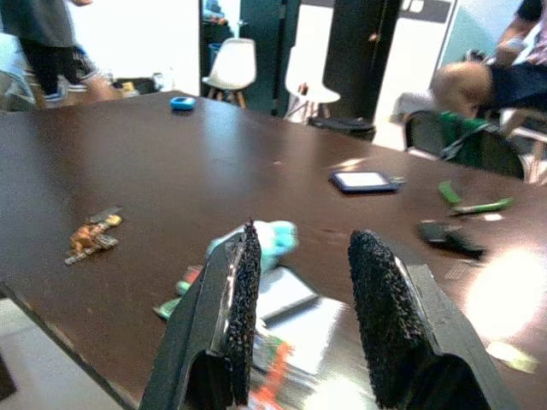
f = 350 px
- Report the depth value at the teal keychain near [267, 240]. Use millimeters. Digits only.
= 332
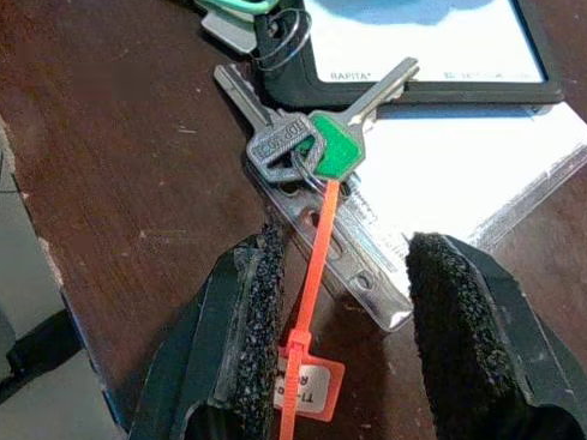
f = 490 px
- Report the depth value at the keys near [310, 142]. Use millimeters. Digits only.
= 132
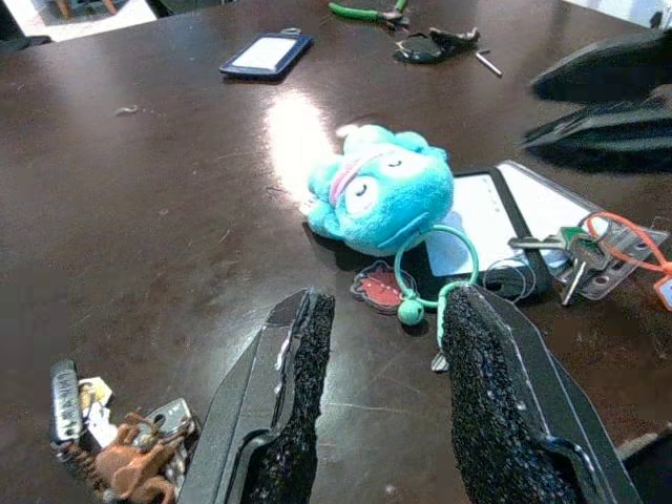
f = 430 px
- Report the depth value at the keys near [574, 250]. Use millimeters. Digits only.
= 218
